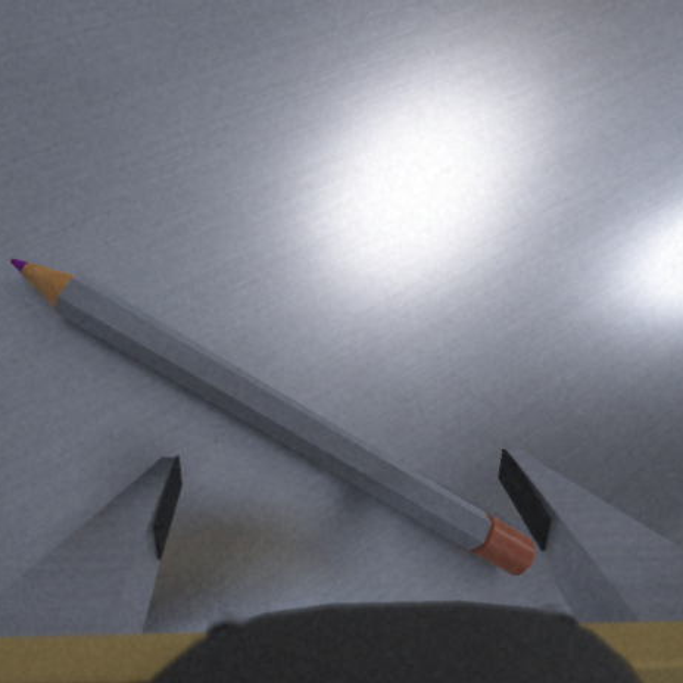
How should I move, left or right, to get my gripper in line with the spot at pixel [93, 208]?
Left.

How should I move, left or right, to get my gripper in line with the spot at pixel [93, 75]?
Left.

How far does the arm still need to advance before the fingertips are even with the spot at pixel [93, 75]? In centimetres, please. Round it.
Approx. 7 centimeters.

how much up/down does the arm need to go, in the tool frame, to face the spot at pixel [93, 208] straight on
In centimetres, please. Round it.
5 centimeters up.

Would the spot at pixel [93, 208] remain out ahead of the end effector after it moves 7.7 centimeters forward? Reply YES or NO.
NO.

